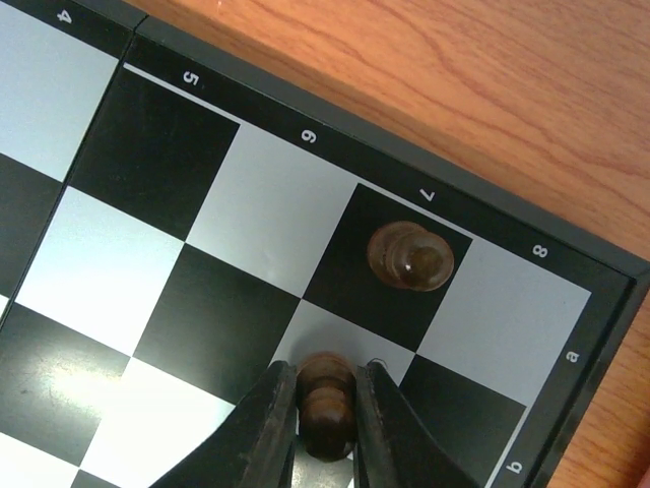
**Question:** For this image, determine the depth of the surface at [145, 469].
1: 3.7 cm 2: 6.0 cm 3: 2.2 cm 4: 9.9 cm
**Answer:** 4

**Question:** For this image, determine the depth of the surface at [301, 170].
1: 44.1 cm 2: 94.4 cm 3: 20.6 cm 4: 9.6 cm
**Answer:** 4

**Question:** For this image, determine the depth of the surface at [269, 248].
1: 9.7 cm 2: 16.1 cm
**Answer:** 1

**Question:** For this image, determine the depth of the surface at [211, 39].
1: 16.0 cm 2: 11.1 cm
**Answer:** 2

